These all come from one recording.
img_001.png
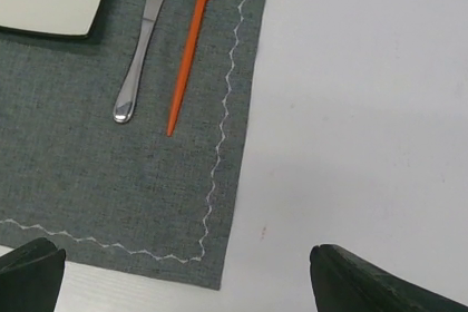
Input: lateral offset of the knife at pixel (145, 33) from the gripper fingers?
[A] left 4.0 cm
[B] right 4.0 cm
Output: A
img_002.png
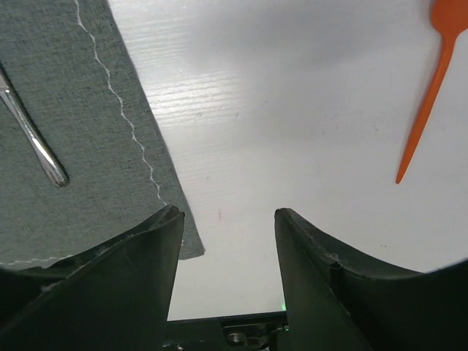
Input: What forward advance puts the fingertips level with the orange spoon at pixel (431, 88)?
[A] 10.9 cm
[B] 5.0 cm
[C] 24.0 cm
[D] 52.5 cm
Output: A
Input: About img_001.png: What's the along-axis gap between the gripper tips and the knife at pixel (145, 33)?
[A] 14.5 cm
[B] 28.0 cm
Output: B
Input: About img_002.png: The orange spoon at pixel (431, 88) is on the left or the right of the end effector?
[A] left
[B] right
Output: B
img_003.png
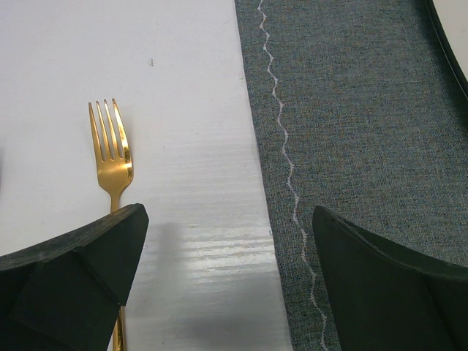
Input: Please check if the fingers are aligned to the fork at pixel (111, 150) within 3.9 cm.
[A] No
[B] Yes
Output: A
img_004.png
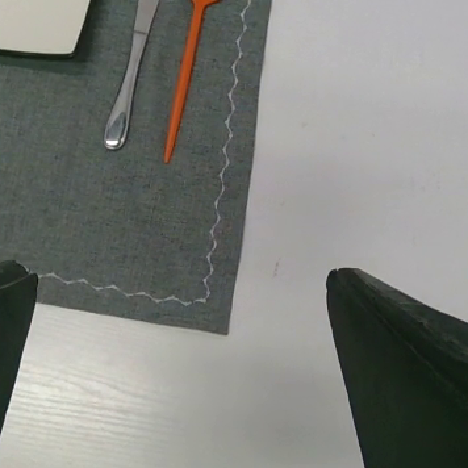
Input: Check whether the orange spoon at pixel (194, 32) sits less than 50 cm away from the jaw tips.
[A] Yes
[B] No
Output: A
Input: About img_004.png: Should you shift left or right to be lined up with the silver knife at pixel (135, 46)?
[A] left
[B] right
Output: A
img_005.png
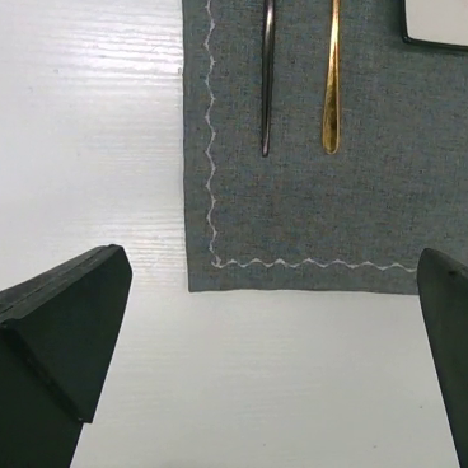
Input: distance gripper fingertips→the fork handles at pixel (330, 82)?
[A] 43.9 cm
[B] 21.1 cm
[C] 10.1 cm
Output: B
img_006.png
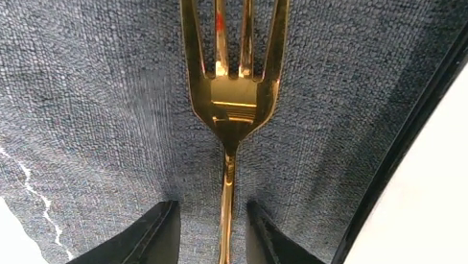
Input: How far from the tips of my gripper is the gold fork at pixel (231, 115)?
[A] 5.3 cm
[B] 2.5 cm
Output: A
